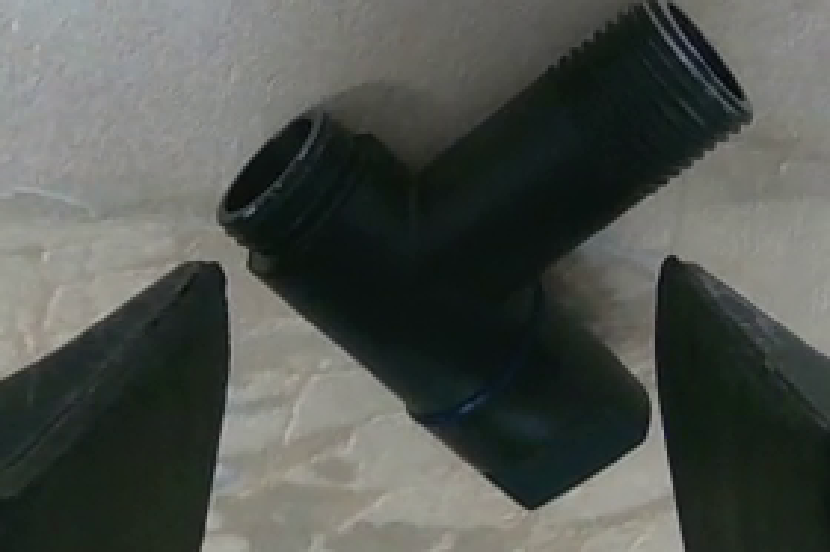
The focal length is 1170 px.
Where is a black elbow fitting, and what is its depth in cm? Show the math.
Position in the image: (410, 265)
Opposite edges: (377, 376), (694, 27)
Span in pixels = √((694 - 377)² + (376 - 27)²) = 471 px
Physical span ≈ 6.1 cm
Depth = focal length · physical span / span in pixels = 1170 · 6.1 / 471 = 15.2 cm
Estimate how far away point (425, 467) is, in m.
0.19
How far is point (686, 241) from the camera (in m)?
0.17
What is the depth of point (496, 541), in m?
0.20
